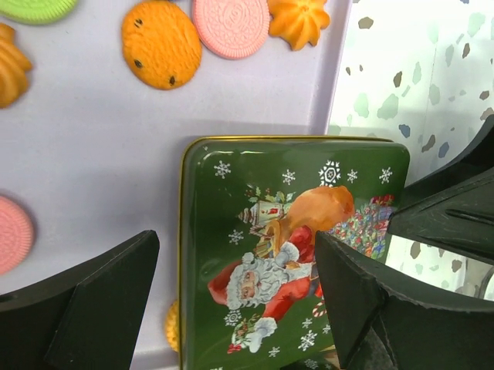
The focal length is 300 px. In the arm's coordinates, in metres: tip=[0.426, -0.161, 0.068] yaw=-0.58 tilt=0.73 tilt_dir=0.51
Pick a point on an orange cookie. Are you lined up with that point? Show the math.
Orange cookie: at (162, 46)
Where the gripper would land if lowered straight down: (223, 225)
Gap right in the image ≈ -0.024 m
Gap up in the image ≈ 0.094 m
Image right, in the arm's axes = (cos(yaw), sin(yaw)) = (cos(-0.58), sin(-0.58)) = (0.836, -0.548)
Image up, in the arm's axes = (-sin(yaw), cos(yaw)) = (0.548, 0.836)
Move = gap right * image right + gap up * image up = -0.024 * (0.836, -0.548) + 0.094 * (0.548, 0.836) = (0.031, 0.092) m
Goal = tip + move = (0.426, -0.161) + (0.031, 0.092) = (0.457, -0.069) m
Length of the move = sqrt(0.031^2 + 0.092^2) = 0.097 m
Lined up (within 0.02 m)? 0.097 >= 0.02, so no
